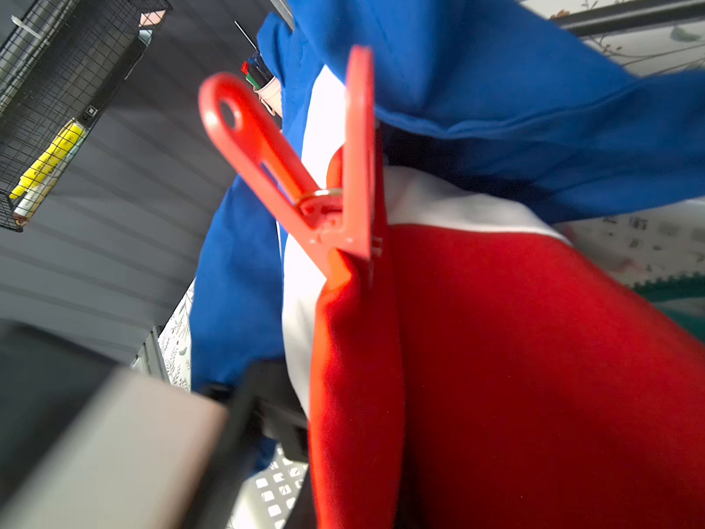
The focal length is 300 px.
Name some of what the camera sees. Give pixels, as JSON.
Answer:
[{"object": "red clothespin", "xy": [309, 183]}]

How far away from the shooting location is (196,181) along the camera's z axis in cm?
64.0

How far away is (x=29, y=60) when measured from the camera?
43.6cm

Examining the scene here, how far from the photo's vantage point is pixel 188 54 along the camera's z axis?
564mm

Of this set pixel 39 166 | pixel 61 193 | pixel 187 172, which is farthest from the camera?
pixel 187 172

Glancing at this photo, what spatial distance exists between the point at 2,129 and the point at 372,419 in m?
0.690

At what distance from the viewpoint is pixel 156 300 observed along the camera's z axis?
2.188ft

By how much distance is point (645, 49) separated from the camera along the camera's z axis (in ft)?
0.825

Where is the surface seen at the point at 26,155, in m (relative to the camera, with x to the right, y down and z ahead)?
(-0.516, -0.161, 0.466)

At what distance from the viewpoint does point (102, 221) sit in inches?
22.24

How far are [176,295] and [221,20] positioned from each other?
0.548 meters

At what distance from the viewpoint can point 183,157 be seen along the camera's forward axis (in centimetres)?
61.2

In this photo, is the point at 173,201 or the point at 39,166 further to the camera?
the point at 173,201

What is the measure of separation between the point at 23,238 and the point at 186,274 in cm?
26.4

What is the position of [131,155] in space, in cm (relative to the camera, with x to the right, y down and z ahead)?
(-42.0, -19.3, 56.0)

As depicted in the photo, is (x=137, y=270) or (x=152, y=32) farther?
(x=137, y=270)

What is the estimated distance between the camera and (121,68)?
402 mm

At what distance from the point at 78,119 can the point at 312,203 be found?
512mm
